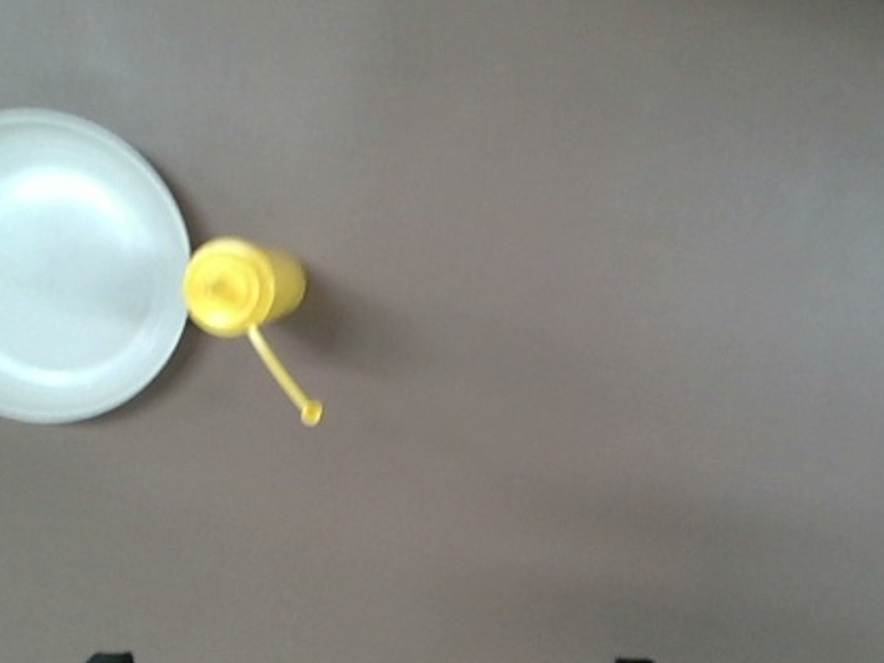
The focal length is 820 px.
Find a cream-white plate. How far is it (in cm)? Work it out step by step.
Location: (38, 249)
Edges: (36, 110), (36, 422)
Span in pixels = 422 - 110 = 312 px
True span ~ 20.2 cm
Depth = focal length * true span / span in pixels = 820 * 20.2 / 312 = 53.1 cm
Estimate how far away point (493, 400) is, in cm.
57.1
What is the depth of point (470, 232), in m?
0.552
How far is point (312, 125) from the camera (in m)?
0.540
